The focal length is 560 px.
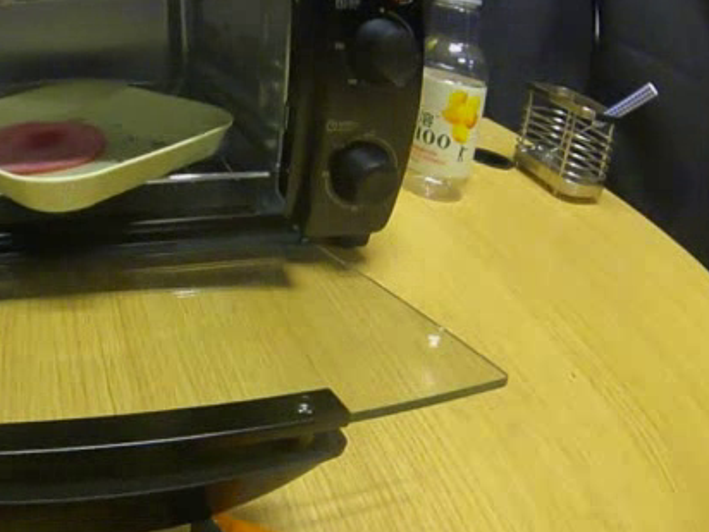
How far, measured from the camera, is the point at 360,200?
27.5cm

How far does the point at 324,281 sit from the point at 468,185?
0.745 ft

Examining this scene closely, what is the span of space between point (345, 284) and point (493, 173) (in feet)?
0.922

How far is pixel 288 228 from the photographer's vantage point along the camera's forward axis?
27.8 centimetres

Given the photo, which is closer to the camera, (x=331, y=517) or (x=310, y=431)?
(x=310, y=431)

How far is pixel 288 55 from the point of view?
23.7 cm

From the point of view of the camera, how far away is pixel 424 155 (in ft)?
1.310

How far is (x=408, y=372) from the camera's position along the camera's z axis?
24.5cm

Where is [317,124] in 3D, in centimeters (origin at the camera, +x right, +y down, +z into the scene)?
(-1.3, -7.3, 25.1)

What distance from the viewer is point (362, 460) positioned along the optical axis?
0.645ft

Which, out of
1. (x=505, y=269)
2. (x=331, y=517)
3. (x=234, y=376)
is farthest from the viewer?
(x=505, y=269)

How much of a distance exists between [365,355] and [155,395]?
0.097 meters

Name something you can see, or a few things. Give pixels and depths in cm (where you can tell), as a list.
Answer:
- black electric oven [67,98]: 27.8 cm
- round wooden table [618,443]
- metal mesh holder [567,135]
- clear bottle [446,112]

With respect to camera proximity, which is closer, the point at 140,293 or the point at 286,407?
the point at 286,407

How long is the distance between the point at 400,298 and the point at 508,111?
65.7 centimetres

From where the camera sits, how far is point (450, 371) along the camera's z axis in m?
0.254

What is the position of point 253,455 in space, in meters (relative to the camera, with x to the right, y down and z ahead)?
(-0.018, 0.044, 0.108)

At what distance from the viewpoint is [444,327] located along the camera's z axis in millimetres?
282
